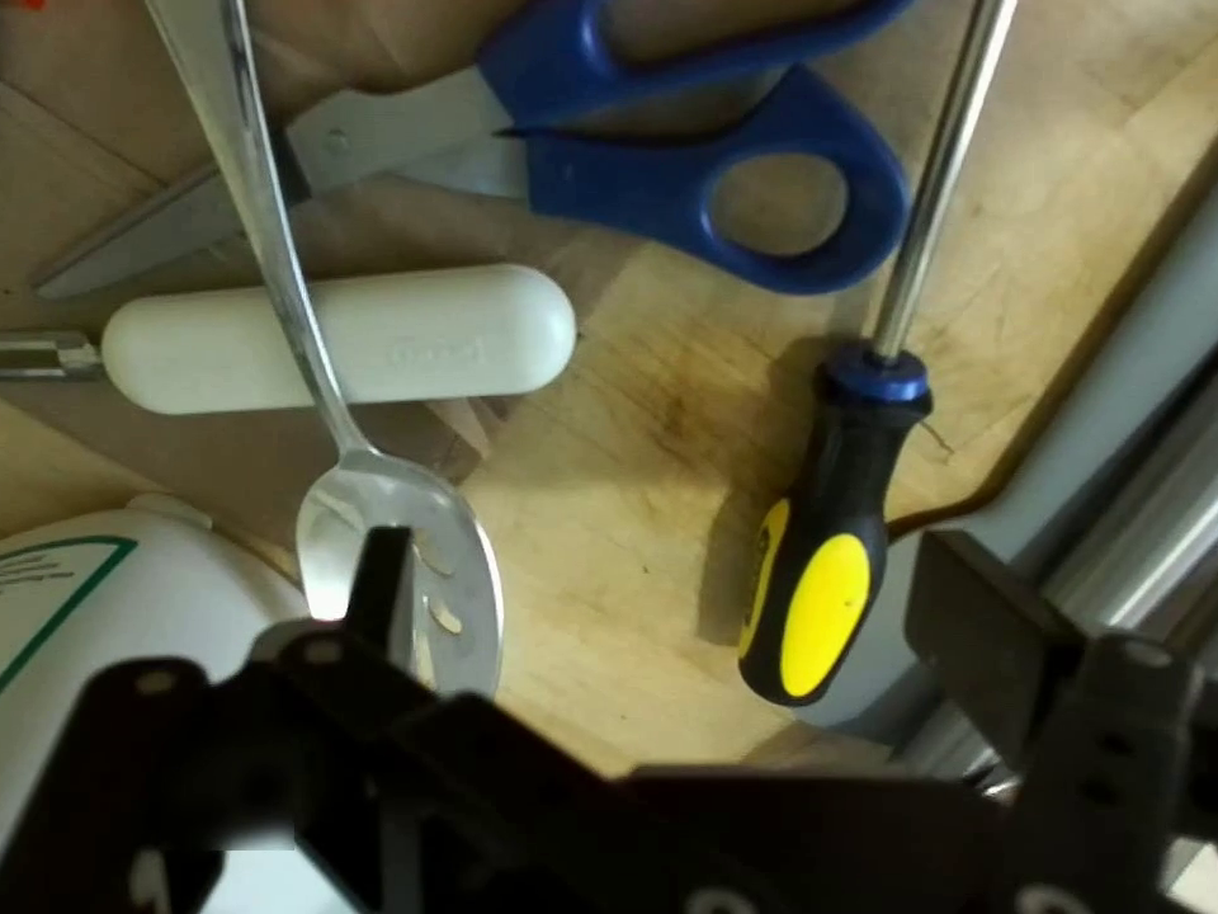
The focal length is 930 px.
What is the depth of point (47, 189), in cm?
21.2
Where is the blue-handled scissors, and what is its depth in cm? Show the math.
Position in the image: (461, 131)
Edges: (284, 147), (888, 147)
Size in pixels = 888 - 284 = 604 px
Actual size: about 11.6 cm
Depth = focal length * actual size / size in pixels = 930 * 11.6 / 604 = 17.9 cm
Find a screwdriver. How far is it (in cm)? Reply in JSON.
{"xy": [822, 535], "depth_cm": 20.7}
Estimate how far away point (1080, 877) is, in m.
0.07
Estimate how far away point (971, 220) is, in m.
0.18
